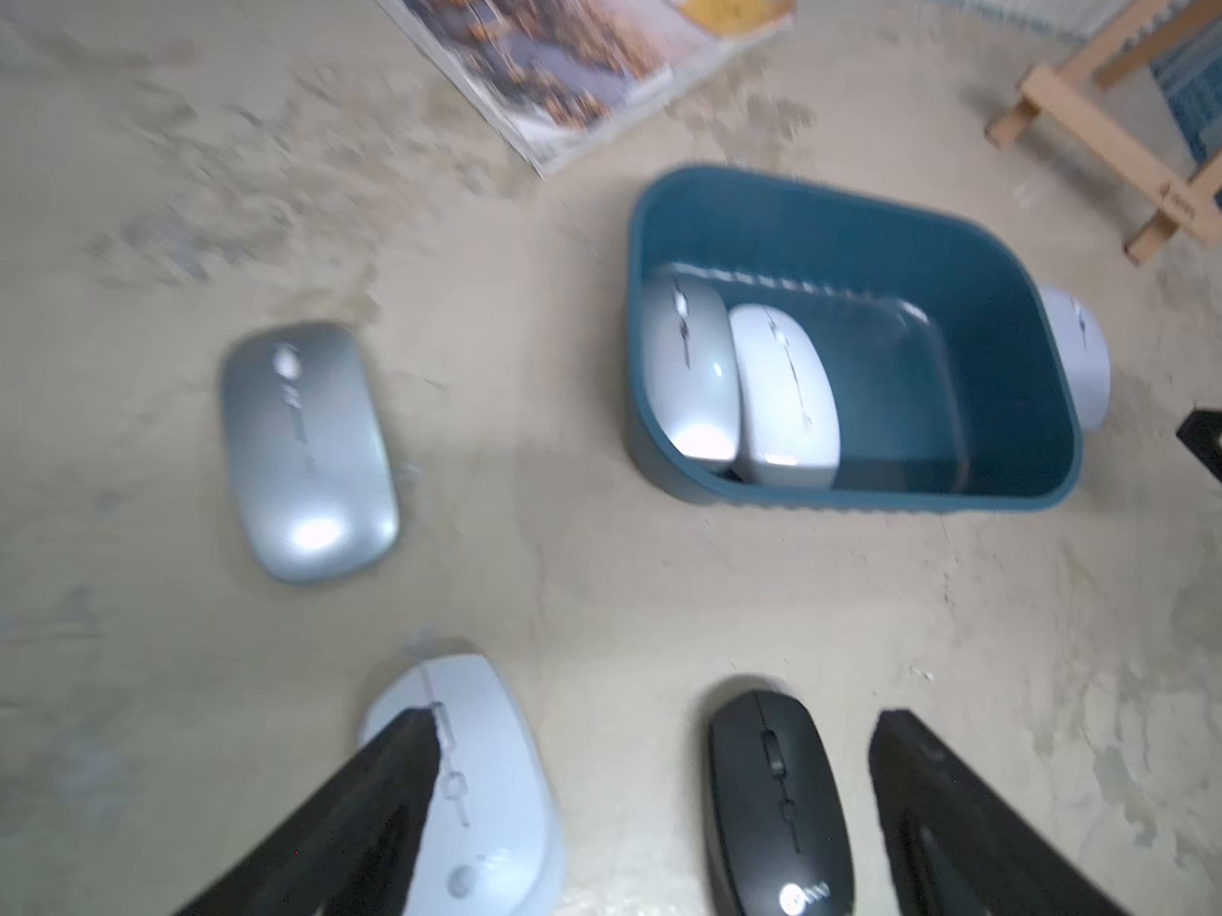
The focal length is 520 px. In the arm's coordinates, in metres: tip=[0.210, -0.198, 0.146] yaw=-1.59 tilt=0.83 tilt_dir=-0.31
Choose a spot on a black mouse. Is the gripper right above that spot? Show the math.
Black mouse: pixel (775, 791)
Where the gripper would land: (564, 670)
Error right in the image ≈ 0.085 m
Error up in the image ≈ -0.044 m
Image right, in the arm's axes = (cos(yaw), sin(yaw)) = (cos(-1.59), sin(-1.59)) = (-0.019, -1.000)
Image up, in the arm's axes = (-sin(yaw), cos(yaw)) = (1.000, -0.019)
Move = error right × image right + error up × image up = 0.085 × (-0.019, -1.000) + (-0.044) × (1.000, -0.019) = (-0.046, -0.084) m
Target = tip + move = (0.210, -0.198) + (-0.046, -0.084) = (0.164, -0.282) m
Distance to move = √((-0.046)² + (-0.084)²) = 0.096 m
Lined up (within 0.02 m)? 0.096 ≥ 0.02, so no
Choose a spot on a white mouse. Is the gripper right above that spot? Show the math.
White mouse: pixel (1082, 353)
Where the gripper would land: (564, 670)
Error right in the image ≈ 0.332 m
Error up in the image ≈ 0.177 m
Image right, in the arm's axes = (cos(yaw), sin(yaw)) = (cos(-1.59), sin(-1.59)) = (-0.019, -1.000)
Image up, in the arm's axes = (-sin(yaw), cos(yaw)) = (1.000, -0.019)
Move = error right × image right + error up × image up = 0.332 × (-0.019, -1.000) + 0.177 × (1.000, -0.019) = (0.171, -0.335) m
Target = tip + move = (0.210, -0.198) + (0.171, -0.335) = (0.381, -0.533) m
Distance to move = √(0.171² + (-0.335)²) = 0.376 m
Lined up (within 0.02 m)? 0.376 ≥ 0.02, so no
